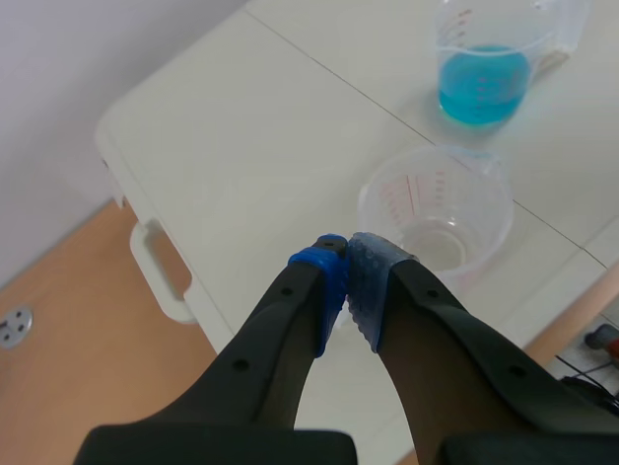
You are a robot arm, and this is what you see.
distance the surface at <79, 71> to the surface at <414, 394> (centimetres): 70
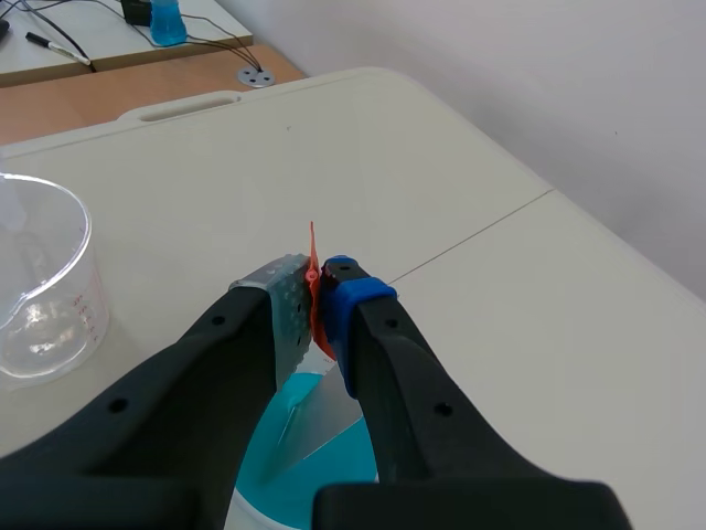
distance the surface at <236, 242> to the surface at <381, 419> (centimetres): 27
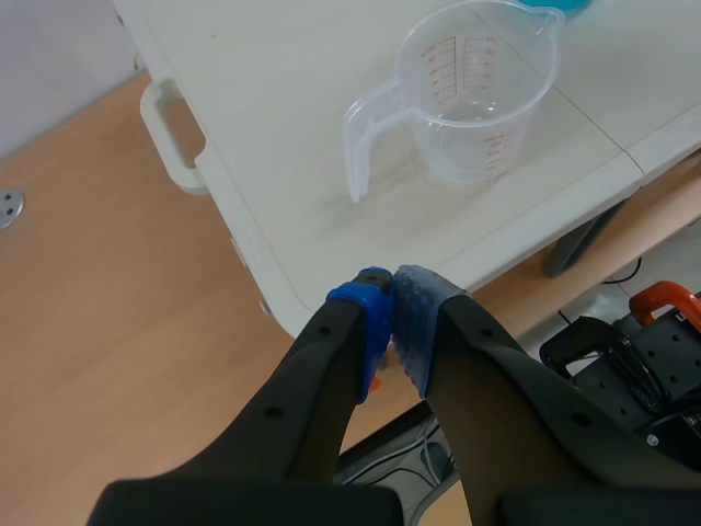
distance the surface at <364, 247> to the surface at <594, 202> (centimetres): 16
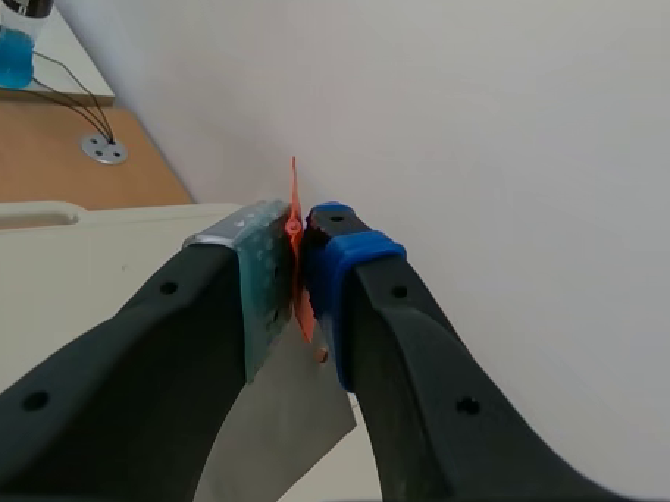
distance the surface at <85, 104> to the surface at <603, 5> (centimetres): 85
